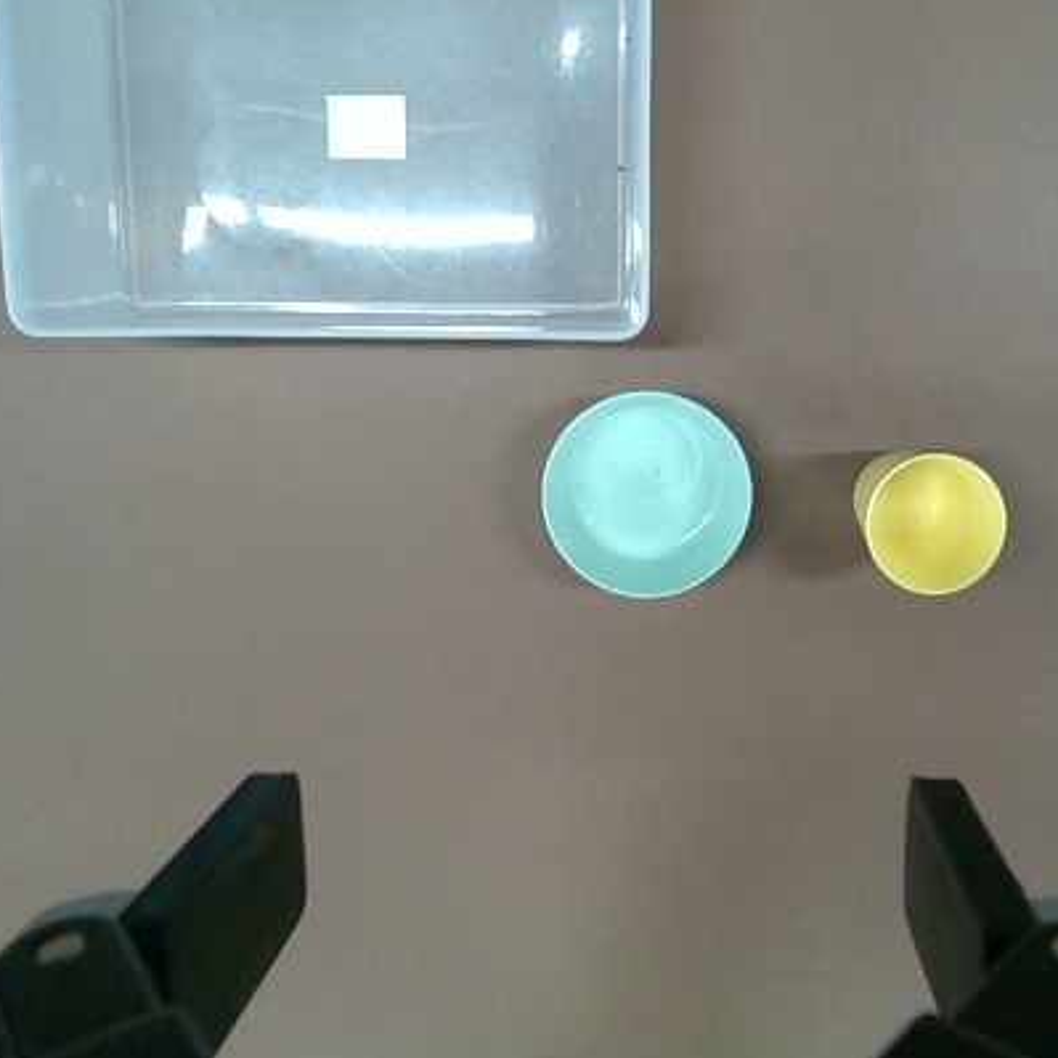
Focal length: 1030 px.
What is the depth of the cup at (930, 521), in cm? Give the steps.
Physical span ≈ 7.6 cm
Opposite edges: (930, 454), (930, 595)
Span in the image = 595 - 454 = 141 px
Depth = focal length * physical span / span in the image = 1030 * 7.6 / 141 = 55.5 cm
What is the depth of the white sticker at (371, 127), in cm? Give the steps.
Physical span ≈ 4.4 cm
Opposite edges: (327, 127), (404, 127)
Span in the image = 404 - 327 = 77 px
Depth = focal length * physical span / span in the image = 1030 * 4.4 / 77 = 58.9 cm
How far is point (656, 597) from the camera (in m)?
0.63
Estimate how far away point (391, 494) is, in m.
0.62
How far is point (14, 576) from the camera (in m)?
0.62
